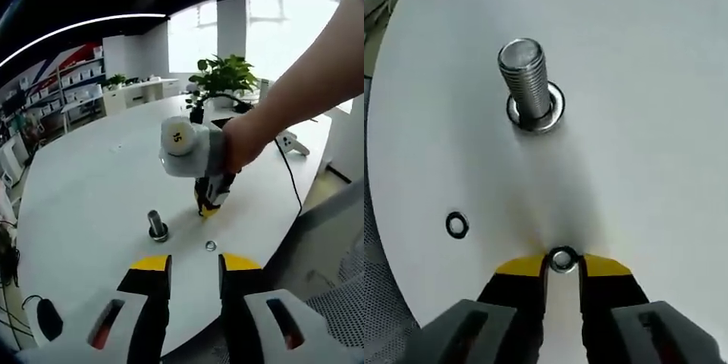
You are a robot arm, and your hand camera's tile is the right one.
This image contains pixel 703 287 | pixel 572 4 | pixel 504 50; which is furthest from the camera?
pixel 572 4

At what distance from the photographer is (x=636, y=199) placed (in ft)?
0.41

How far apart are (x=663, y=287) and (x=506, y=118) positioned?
170 mm

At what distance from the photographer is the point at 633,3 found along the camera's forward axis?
0.14 meters

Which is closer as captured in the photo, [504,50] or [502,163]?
[504,50]

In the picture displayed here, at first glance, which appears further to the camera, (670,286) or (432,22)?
(432,22)

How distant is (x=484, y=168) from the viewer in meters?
0.13

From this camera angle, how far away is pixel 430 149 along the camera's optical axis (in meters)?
0.14

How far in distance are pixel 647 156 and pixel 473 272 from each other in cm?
14.8

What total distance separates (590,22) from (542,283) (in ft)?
0.66

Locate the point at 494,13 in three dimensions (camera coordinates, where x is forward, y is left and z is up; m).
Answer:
(0.145, 0.055, 0.166)

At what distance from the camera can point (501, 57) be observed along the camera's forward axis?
67 millimetres

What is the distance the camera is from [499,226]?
0.13m

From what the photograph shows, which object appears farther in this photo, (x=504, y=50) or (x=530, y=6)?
(x=530, y=6)

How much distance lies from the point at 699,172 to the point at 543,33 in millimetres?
170

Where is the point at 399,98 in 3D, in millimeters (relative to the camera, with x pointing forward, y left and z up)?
(145, 144, 78)

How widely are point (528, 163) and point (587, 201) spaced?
4.5 centimetres

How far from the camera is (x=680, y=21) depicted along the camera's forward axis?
0.429 feet

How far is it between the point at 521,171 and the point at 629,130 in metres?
0.08

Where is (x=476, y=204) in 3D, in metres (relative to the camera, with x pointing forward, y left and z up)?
(0.132, 0.048, -0.016)

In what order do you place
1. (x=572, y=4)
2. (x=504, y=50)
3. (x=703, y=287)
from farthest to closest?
(x=572, y=4) > (x=703, y=287) > (x=504, y=50)

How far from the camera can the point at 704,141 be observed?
0.402 feet

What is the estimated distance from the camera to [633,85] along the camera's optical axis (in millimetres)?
130
